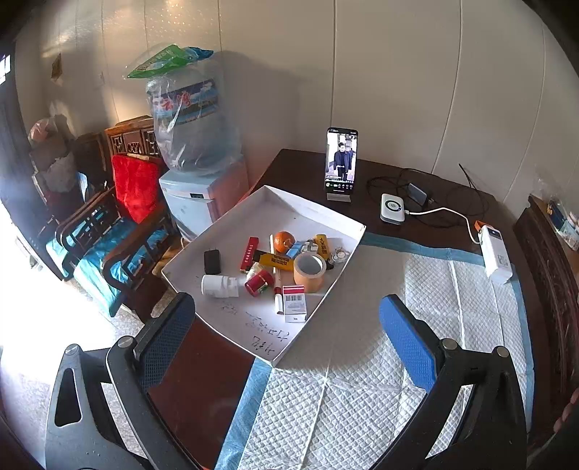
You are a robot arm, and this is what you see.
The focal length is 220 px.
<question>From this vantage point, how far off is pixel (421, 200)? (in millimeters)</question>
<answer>511</answer>
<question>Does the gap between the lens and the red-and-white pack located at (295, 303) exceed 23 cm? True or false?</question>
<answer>True</answer>
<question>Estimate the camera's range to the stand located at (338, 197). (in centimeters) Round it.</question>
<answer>52</answer>
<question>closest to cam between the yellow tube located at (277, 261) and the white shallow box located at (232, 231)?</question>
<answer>yellow tube</answer>
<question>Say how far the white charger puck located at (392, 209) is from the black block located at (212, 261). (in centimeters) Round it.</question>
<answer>41</answer>
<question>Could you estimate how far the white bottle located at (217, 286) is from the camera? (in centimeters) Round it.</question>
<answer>33</answer>
